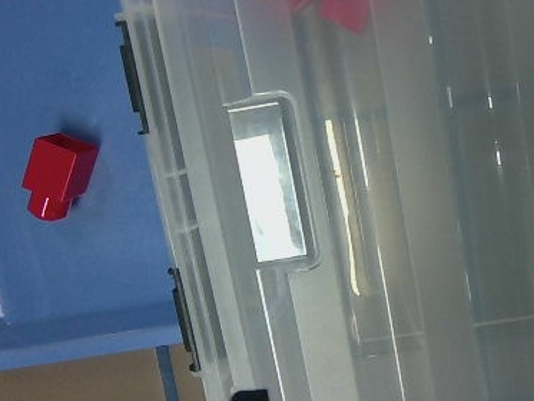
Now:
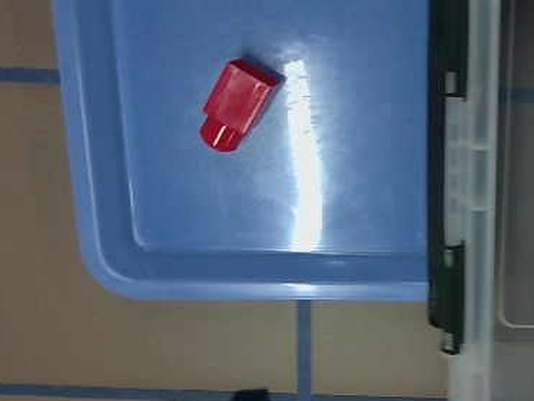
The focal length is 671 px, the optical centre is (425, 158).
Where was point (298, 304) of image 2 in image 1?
[157, 351]
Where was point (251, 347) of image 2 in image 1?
[124, 400]
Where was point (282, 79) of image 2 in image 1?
[98, 143]
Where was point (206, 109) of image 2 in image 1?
[25, 185]
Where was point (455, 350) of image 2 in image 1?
[199, 366]
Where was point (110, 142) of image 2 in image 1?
out of view
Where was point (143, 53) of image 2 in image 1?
out of view
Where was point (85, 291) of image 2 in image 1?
out of view
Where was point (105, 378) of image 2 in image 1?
out of view
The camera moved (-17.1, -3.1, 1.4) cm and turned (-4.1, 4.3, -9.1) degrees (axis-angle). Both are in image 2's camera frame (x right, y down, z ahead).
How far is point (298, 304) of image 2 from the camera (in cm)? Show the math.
In image 1: (157, 351)
Lens distortion: small
With the camera's turn undone = (157, 351) rotated by (4.1, -4.3, 9.1) degrees = (77, 257)
Parallax in x = 77 − 298 = -221 px
Pixels from centre = 77 − 425 = -348 px
Depth = (focal length × move right − pixels from centre × move ahead) / parallax = (671 × (-17.1) − (-348) × 1.4) / (-221) = (-11474.1 − (-487.2)) / (-221) = -10986.9 / (-221) = 49.7 cm
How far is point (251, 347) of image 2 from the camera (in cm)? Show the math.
In image 1: (124, 400)
Lens distortion: small
With the camera's turn undone = (124, 400) rotated by (4.1, -4.3, 9.1) degrees = (37, 300)
Parallax in x = 37 − 251 = -214 px
Pixels from centre = 37 − 425 = -388 px
Depth = (focal length × move right − pixels from centre × move ahead) / parallax = (671 × (-17.1) − (-388) × 1.4) / (-214) = (-11474.1 − (-543.2)) / (-214) = -10930.9 / (-214) = 51.1 cm
